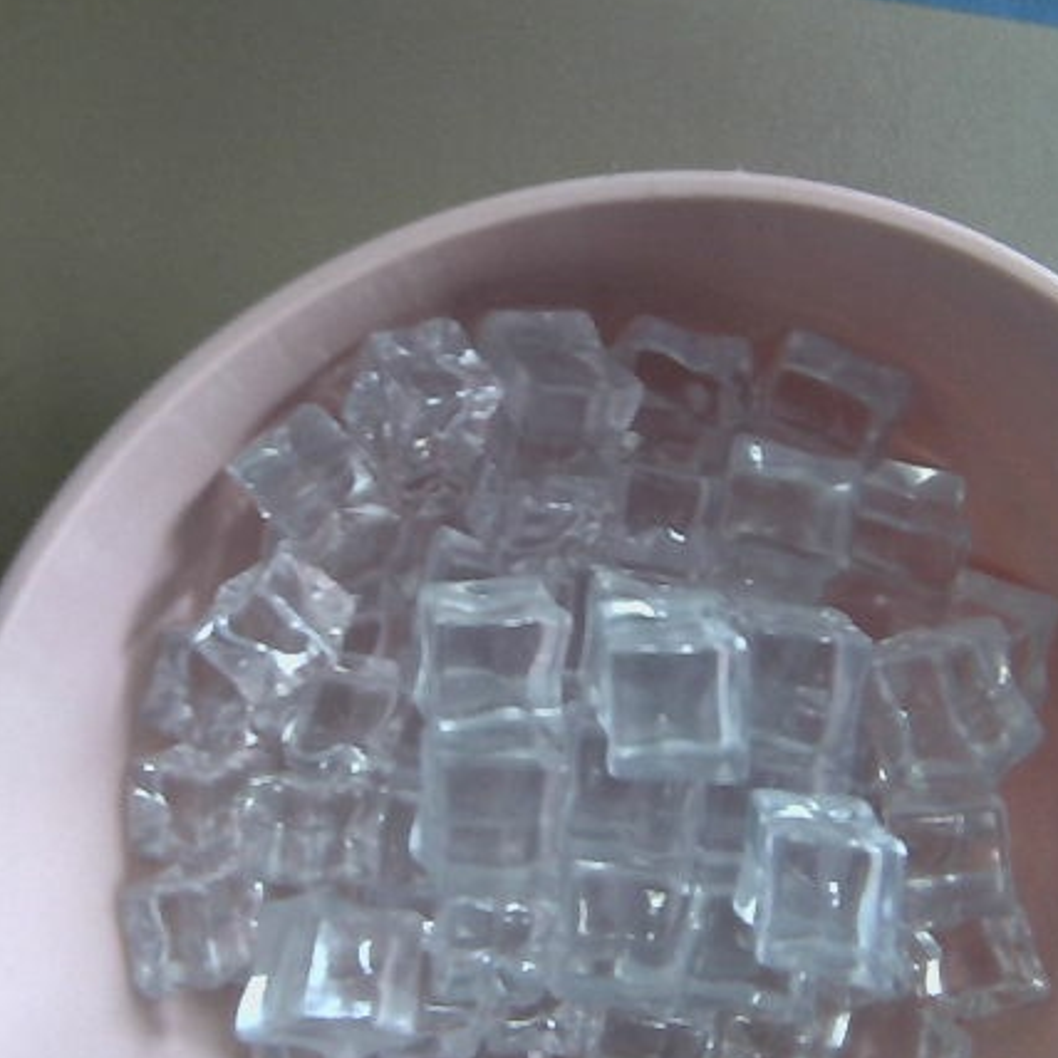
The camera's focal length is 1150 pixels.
### Teleop here, how wide is the ice at <818, 895> so I can set the jaws? Tell me briefly.
I'd estimate 26 millimetres.

### Give the depth of the ice at <818, 895> relative to the camera. Tell me briefly.
Roughly 186 millimetres from the viewpoint.

